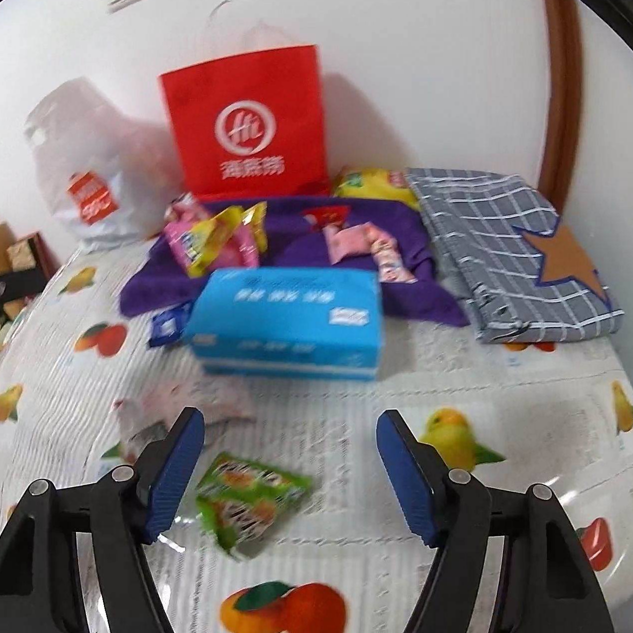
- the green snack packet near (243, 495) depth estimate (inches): 6.2
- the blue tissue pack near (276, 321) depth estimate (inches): 9.1
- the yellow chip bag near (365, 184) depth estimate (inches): 17.1
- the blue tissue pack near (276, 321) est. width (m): 0.093
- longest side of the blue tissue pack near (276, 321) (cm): 15.1
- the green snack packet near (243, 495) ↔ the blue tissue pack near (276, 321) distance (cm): 12.7
